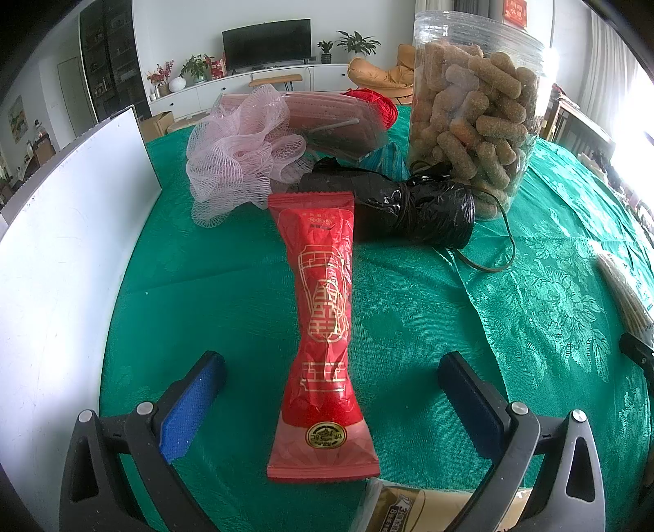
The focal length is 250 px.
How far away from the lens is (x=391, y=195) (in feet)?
0.421

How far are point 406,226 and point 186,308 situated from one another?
0.132 meters

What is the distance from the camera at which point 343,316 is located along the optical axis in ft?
0.281

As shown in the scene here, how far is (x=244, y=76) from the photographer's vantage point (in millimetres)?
1669

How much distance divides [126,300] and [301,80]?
91.94 inches

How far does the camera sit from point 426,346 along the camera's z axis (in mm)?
112

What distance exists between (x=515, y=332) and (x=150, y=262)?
238 millimetres

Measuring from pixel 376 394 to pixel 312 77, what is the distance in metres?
2.575

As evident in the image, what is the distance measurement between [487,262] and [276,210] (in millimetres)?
133

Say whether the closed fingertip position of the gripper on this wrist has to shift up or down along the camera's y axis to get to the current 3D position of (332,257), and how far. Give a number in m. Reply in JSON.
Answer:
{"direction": "up", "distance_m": 0.043}

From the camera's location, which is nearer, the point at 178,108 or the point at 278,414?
the point at 278,414

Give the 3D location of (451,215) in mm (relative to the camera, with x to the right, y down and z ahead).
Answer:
(67, -37, 127)

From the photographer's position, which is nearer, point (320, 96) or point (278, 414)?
point (278, 414)

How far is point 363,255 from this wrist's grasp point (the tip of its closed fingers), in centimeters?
5.5

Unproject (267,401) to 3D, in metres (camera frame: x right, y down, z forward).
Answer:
(-0.028, 0.052, 0.098)

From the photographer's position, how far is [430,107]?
13.7cm

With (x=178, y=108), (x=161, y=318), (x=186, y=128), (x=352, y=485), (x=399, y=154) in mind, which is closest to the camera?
(x=352, y=485)

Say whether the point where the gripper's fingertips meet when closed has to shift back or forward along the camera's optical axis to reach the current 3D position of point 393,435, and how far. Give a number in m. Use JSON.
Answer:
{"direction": "back", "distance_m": 0.042}

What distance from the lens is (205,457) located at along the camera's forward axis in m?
0.080

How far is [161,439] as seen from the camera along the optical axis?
0.158ft

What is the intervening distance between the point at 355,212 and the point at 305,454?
0.371ft

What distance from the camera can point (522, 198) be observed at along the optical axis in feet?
0.637

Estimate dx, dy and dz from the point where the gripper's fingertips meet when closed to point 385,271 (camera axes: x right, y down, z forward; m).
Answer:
(0.030, -0.040, 0.007)

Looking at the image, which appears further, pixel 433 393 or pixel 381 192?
pixel 381 192

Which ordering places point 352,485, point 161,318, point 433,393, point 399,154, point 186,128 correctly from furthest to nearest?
point 186,128 > point 399,154 > point 161,318 > point 433,393 > point 352,485

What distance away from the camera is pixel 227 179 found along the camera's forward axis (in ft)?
0.417

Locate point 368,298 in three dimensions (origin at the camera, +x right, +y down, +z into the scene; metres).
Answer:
(0.019, 0.009, 0.128)
